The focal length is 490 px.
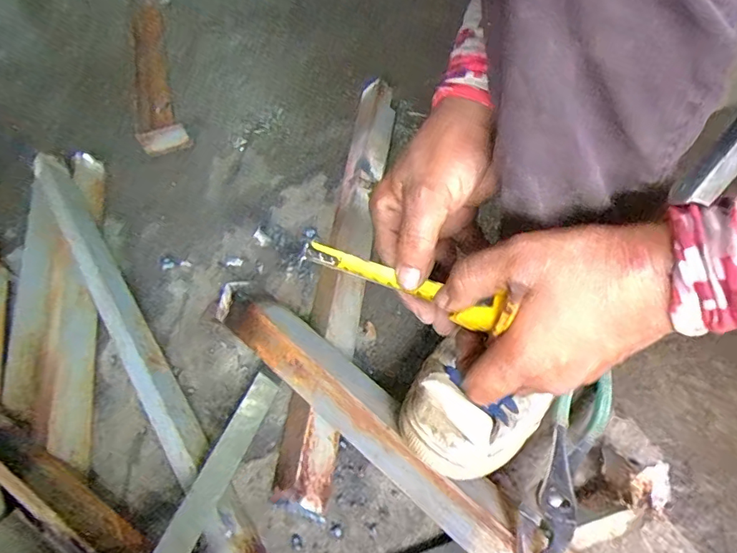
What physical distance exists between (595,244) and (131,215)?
0.57 meters

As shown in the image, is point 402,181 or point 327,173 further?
point 327,173

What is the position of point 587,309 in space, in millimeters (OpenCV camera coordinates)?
(106, 16, 236)

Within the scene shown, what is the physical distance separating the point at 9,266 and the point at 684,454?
2.574ft

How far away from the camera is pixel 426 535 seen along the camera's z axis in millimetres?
401

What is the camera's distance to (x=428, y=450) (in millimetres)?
371

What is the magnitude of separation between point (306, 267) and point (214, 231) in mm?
137

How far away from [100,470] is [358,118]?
51.0 cm

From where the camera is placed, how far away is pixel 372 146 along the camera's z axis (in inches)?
24.64

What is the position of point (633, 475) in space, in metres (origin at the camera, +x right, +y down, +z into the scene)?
(0.199, 0.150, 0.367)

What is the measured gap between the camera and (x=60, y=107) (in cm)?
54.1

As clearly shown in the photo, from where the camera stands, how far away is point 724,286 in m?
0.20

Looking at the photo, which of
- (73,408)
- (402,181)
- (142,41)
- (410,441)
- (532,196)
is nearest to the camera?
(532,196)

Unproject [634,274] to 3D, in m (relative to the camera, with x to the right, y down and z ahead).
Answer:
(0.122, -0.001, 0.224)

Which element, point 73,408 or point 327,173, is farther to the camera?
point 327,173

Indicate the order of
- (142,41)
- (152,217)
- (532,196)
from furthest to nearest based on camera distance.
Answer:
(142,41) > (152,217) > (532,196)

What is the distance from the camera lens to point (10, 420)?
45.7 cm

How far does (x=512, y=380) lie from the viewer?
0.26m

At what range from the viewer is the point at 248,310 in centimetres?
47.0

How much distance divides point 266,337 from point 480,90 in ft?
0.95

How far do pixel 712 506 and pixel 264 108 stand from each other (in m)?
0.69

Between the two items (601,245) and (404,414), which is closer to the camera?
(601,245)

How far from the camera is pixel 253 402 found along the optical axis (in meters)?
0.45
